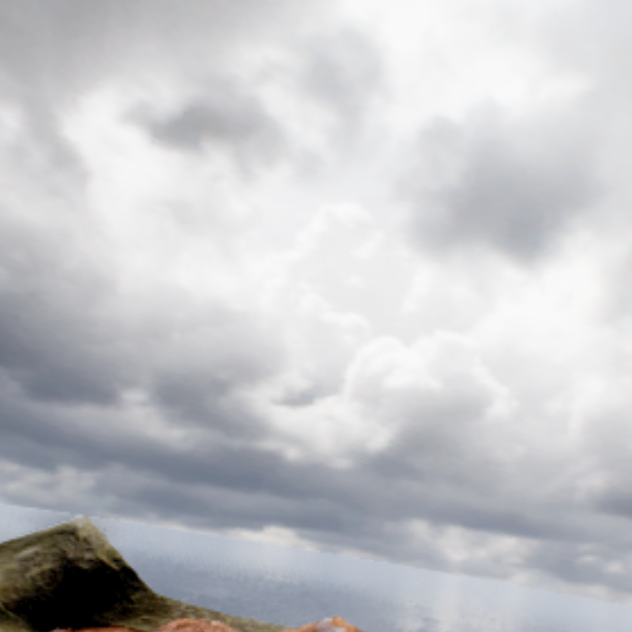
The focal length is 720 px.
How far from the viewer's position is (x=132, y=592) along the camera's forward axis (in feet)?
105

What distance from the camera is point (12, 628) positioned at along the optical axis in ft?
88.5

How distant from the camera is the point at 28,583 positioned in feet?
99.3

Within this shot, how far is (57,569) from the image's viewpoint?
31.5 metres

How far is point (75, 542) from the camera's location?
33233 mm

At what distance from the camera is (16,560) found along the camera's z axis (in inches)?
1229

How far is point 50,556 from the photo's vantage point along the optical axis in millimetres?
32001
